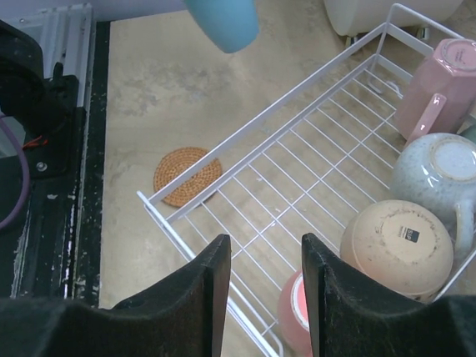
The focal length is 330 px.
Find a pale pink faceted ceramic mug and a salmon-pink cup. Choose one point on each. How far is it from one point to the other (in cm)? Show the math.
Pale pink faceted ceramic mug: pixel (448, 82), depth ~ 34.4 cm
Salmon-pink cup: pixel (293, 317), depth ~ 25.1 cm
Gap across the image ~ 27.7 cm
Depth gap = 34.4 - 25.1 = 9.3 cm
Total distance = sqrt(gap across the image**2 + depth gap**2) = sqrt(27.7**2 + 9.3**2) = 29.2 cm
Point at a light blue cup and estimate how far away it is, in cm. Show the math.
Position in the image: (227, 21)
Edges: (200, 26), (258, 26)
Size in the image = 258 - 200 = 58 px
Actual size ~ 7.6 cm
Distance from the camera = focal length * actual size / size in the image = 330 * 7.6 / 58 = 43.2 cm
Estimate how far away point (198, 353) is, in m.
0.081
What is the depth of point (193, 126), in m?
0.514
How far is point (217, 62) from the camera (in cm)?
57.4
